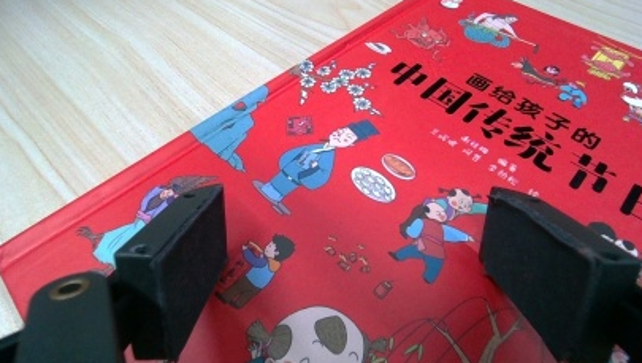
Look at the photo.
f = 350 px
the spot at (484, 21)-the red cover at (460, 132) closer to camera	The red cover at (460, 132)
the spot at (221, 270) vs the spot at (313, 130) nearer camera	The spot at (221, 270)
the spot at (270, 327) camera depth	9.1 cm
